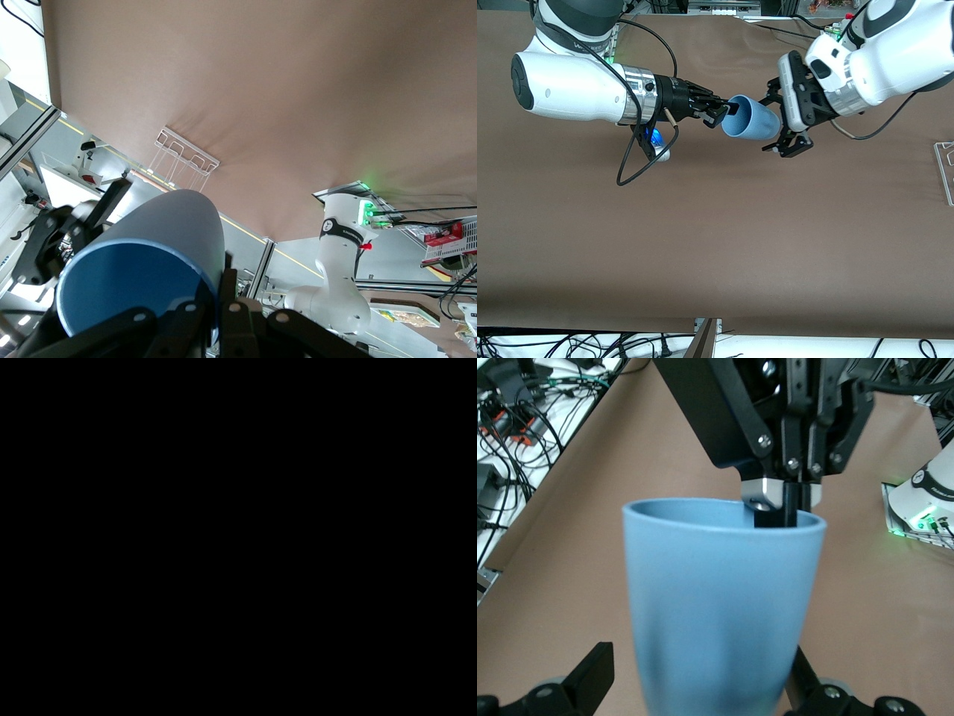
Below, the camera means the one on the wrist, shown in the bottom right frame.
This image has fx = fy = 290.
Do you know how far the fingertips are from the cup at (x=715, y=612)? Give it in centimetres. roughly 6.9cm
